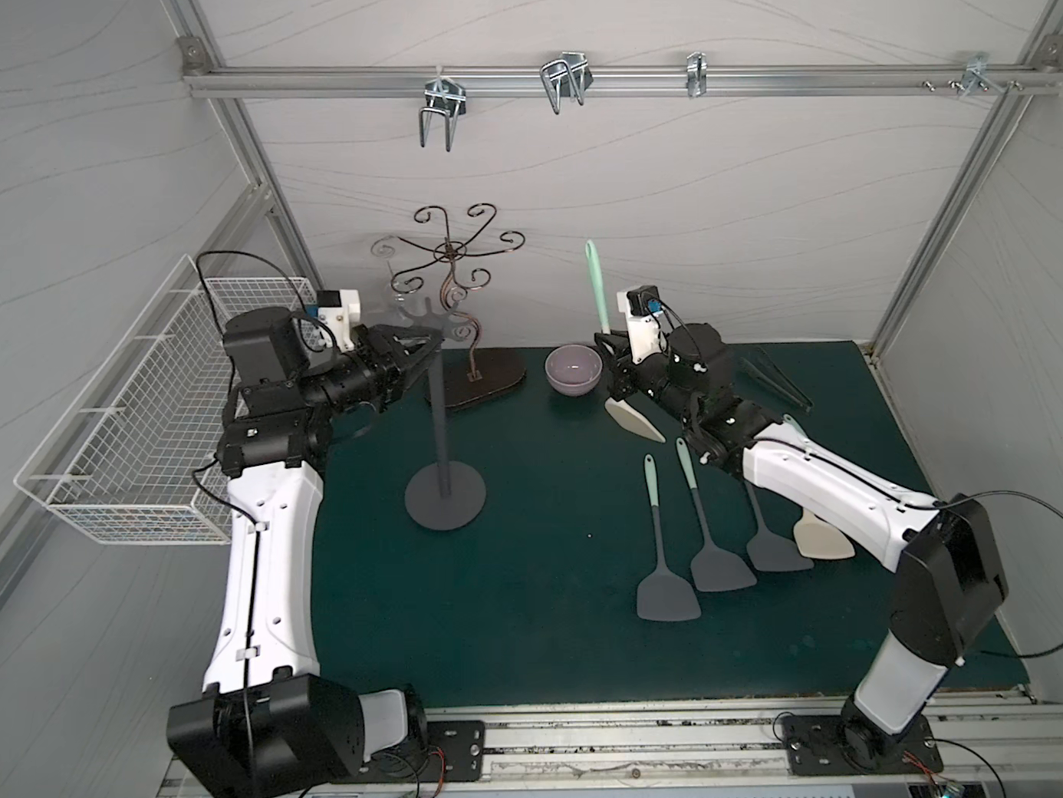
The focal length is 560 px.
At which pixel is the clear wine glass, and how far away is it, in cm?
(384, 247), 93.7 cm
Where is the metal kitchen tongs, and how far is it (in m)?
(807, 403), 1.143 m
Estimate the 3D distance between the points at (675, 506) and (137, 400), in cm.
77.7
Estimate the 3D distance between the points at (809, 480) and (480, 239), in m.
0.675
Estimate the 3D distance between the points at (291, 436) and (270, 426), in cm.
2.4
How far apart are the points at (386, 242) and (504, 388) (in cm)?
34.5
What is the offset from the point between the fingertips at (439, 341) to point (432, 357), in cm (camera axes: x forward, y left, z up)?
0.1, 0.9, -2.0
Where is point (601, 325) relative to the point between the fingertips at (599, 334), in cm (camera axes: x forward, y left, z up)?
-2.2, -0.3, 1.0
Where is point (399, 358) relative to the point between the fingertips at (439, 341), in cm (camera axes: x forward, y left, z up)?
-7.3, 2.4, -2.6
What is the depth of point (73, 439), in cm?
59.1
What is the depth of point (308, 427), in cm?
51.4
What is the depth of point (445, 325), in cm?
69.9
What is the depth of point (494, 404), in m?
1.133
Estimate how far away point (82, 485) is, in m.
0.586
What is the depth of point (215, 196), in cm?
83.7
